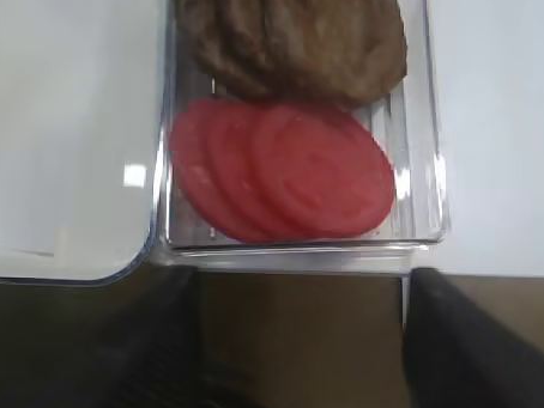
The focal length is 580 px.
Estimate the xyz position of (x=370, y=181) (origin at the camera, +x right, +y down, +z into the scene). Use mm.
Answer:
(51, -12, 299)

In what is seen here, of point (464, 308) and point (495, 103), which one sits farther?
point (495, 103)

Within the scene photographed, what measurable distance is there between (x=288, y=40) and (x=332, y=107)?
0.168 feet

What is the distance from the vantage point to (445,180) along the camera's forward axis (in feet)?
1.04

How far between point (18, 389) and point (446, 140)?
0.29m

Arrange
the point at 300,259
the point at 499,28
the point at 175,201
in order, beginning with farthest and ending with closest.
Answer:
the point at 499,28, the point at 300,259, the point at 175,201

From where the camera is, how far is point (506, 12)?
1.113 feet

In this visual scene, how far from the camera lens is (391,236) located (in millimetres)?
308

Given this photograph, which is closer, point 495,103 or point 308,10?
point 308,10

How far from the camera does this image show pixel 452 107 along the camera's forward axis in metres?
0.33

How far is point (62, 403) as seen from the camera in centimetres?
6.9

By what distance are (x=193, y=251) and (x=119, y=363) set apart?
0.610 feet

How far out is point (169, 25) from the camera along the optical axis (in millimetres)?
305

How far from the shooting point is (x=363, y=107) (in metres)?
0.33

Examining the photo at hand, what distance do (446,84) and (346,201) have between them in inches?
4.05

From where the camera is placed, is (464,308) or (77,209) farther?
(77,209)

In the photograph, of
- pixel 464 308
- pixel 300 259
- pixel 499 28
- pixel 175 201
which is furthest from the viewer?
pixel 499 28

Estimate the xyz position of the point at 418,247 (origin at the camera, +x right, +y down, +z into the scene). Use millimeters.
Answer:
(79, 23, 310)

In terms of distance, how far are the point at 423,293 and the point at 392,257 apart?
21.0 centimetres

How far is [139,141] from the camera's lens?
0.33 meters

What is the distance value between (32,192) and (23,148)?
0.03 m

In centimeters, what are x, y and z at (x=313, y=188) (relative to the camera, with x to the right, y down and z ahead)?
(2.0, -0.8, 28.2)

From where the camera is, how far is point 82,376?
77mm
